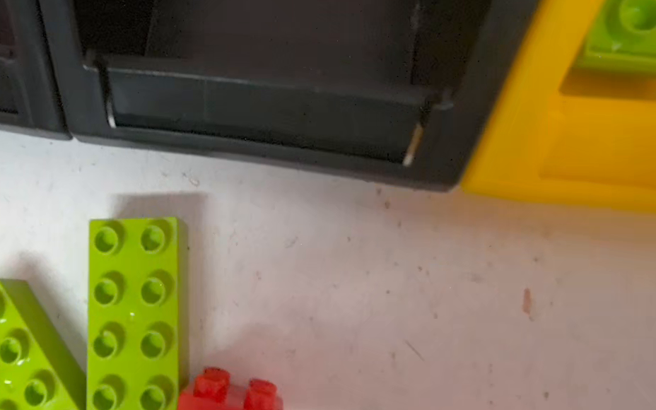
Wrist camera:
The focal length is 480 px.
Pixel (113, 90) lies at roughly 134 mm from the camera.
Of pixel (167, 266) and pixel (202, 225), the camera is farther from pixel (202, 225).
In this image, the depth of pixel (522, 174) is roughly 146 mm.
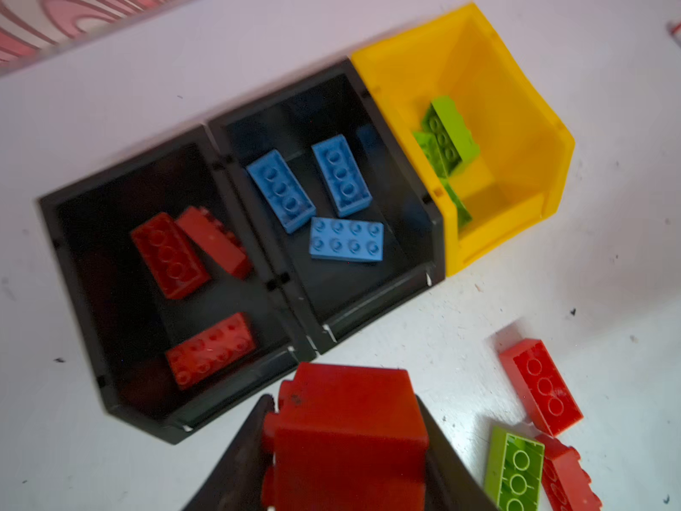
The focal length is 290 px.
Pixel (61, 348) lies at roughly 246 mm from the camera.
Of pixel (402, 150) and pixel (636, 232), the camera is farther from pixel (636, 232).
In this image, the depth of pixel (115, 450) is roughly 234 mm.
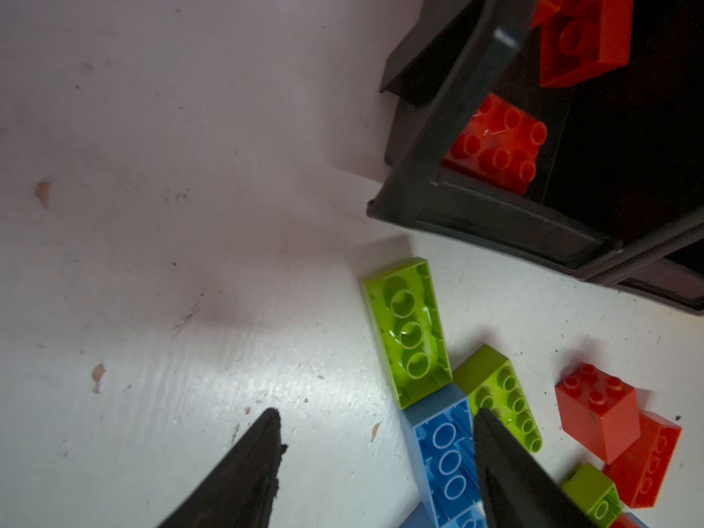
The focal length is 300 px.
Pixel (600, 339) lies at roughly 201 mm from the camera.
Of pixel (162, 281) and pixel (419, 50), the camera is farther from pixel (162, 281).
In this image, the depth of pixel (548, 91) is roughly 150 mm.
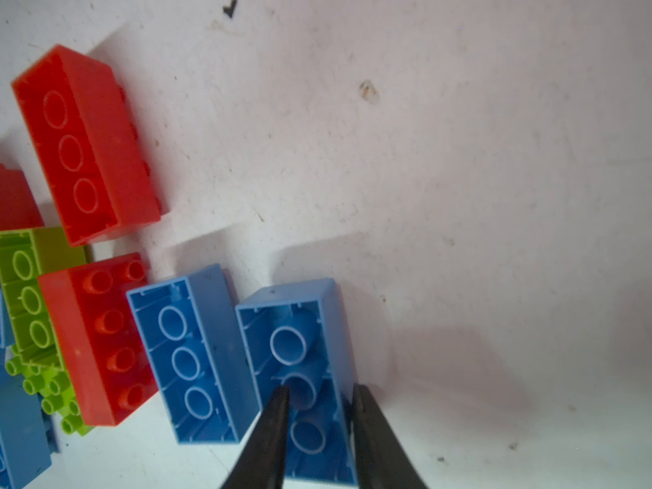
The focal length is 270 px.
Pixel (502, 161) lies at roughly 86 mm from the camera.
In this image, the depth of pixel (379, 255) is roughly 101 mm.
